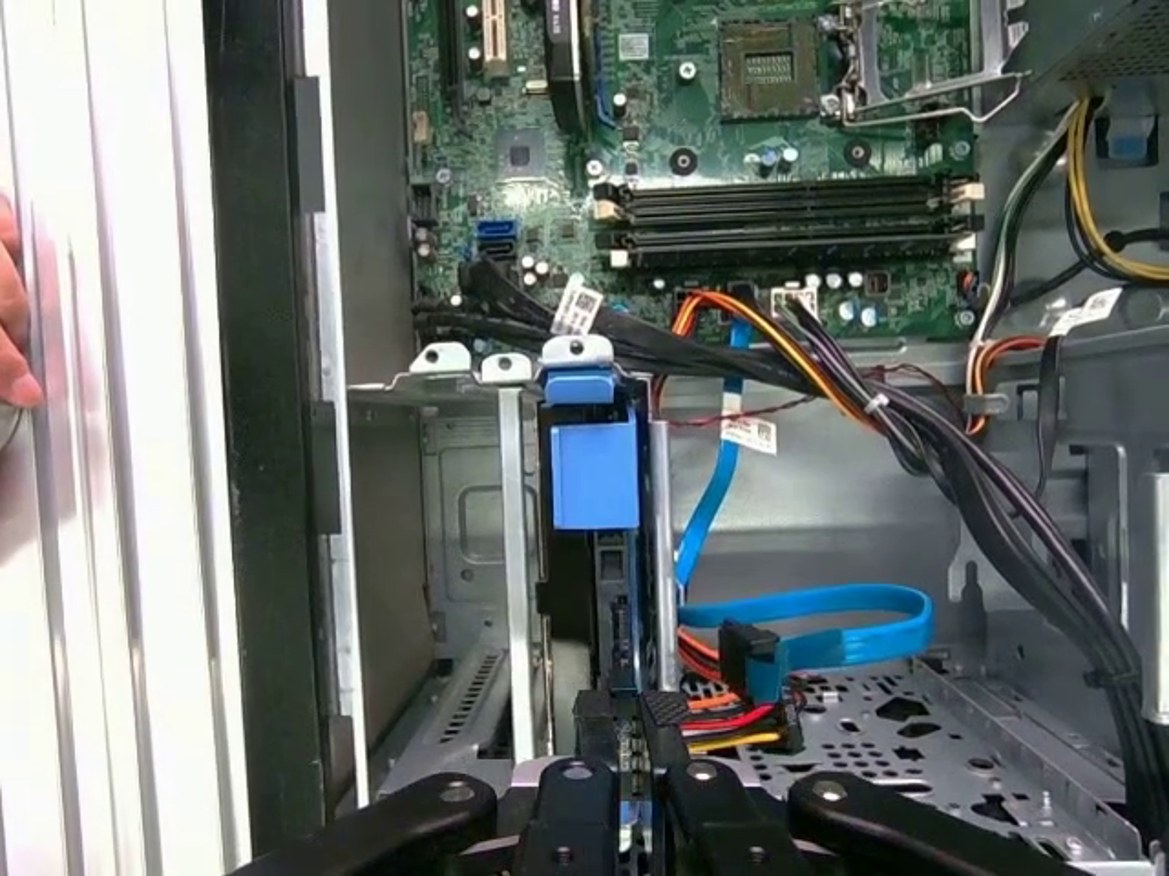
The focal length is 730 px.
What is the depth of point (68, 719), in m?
0.36
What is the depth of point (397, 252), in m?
0.29
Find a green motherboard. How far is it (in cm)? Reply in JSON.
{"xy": [704, 90], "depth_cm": 31.4}
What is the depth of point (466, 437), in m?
0.34
